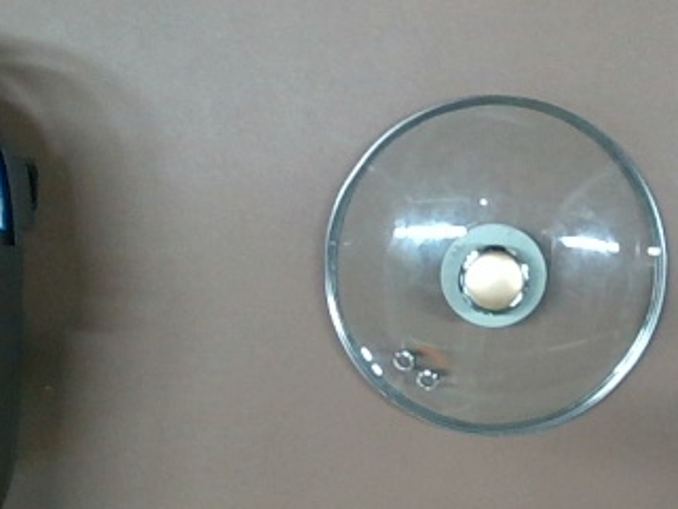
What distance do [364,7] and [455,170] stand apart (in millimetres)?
128

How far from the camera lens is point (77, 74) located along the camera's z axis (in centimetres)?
60.8

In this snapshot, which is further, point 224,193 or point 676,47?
point 224,193

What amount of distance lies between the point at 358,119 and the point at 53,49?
219 millimetres

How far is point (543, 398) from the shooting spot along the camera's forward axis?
57.3cm

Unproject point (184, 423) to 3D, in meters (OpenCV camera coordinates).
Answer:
(-0.111, 0.124, 0.617)

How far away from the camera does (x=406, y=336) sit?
1.920 ft

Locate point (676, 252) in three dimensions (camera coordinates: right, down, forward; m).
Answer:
(0.238, -0.002, 0.551)

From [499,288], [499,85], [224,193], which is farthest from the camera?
[224,193]

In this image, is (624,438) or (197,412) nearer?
(624,438)

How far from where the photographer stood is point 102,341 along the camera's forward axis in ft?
2.041

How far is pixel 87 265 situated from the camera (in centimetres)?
61.9

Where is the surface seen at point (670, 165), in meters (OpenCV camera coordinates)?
(0.231, -0.062, 0.547)

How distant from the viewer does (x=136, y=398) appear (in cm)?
62.1

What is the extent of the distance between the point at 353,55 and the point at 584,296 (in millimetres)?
233

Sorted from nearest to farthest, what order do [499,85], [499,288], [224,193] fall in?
[499,288], [499,85], [224,193]

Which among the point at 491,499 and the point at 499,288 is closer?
the point at 499,288

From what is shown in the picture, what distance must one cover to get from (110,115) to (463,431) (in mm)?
337

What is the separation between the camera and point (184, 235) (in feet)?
1.987

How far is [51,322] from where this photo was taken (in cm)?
62.7

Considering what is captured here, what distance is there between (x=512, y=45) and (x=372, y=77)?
99 millimetres

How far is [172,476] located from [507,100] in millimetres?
367

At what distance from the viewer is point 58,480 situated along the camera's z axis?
0.637 m
